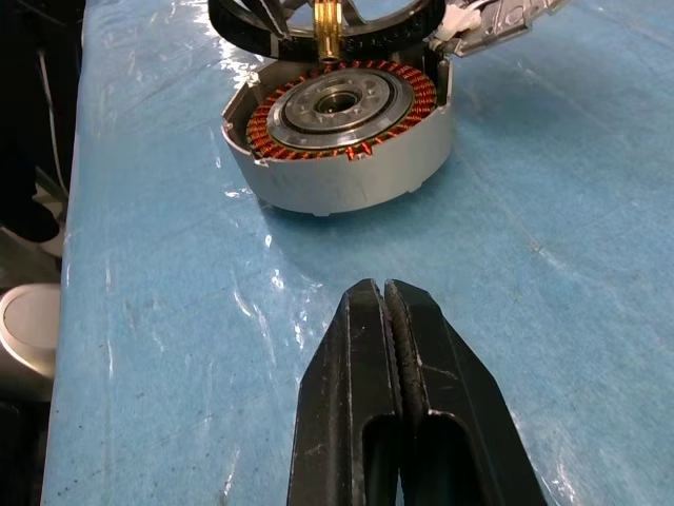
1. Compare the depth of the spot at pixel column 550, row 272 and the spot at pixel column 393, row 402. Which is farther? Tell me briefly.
The spot at pixel column 550, row 272, I'd say.
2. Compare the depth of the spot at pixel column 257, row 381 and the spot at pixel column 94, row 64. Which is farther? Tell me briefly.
The spot at pixel column 94, row 64, I'd say.
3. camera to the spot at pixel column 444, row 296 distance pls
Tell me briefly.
Estimated at 13.6 cm.
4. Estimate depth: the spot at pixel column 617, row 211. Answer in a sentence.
The depth is 14.1 cm.
